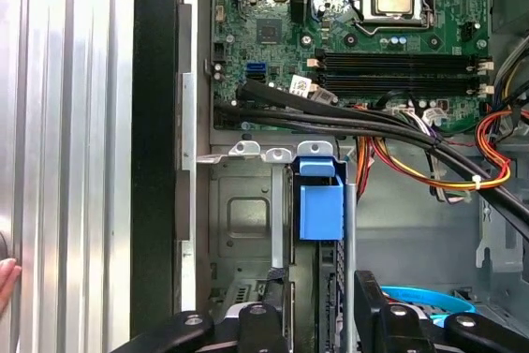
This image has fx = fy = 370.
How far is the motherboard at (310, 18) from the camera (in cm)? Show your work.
Physical span ≈ 24.5 cm
Edges: (213, 18), (487, 18)
Apparent span = 487 - 213 = 274 px
Distance from the camera = focal length * physical span / apparent span = 370 * 24.5 / 274 = 33.1 cm
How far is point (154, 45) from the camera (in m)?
0.162
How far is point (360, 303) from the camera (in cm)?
12.9
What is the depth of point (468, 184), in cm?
24.2
